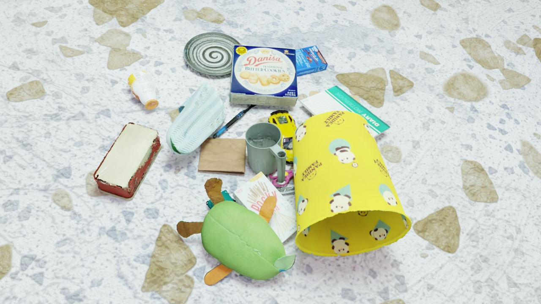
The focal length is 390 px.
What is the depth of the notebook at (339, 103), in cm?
105.7
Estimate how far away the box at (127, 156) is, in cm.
88.6
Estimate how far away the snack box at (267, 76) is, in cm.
107.6
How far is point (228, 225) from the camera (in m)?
0.765
